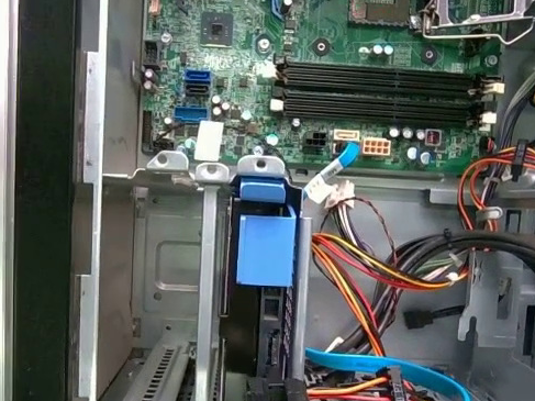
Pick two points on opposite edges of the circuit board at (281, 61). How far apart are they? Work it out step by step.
Real size ~ 24.1 cm
Edge pixels: (144, 56), (496, 70)
Size in the image = sqrt((496 - 144)**2 + (70 - 56)**2) = 352 px
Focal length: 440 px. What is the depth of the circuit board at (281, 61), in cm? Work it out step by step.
Depth = focal length * real size / size in the image = 440 * 24.1 / 352 = 30.1 cm
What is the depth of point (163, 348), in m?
0.300
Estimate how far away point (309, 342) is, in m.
0.323
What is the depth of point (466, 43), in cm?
29.4
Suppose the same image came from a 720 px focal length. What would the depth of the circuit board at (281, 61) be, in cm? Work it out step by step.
Depth = focal length * real size / size in the image = 720 * 24.1 / 352 = 49.3 cm
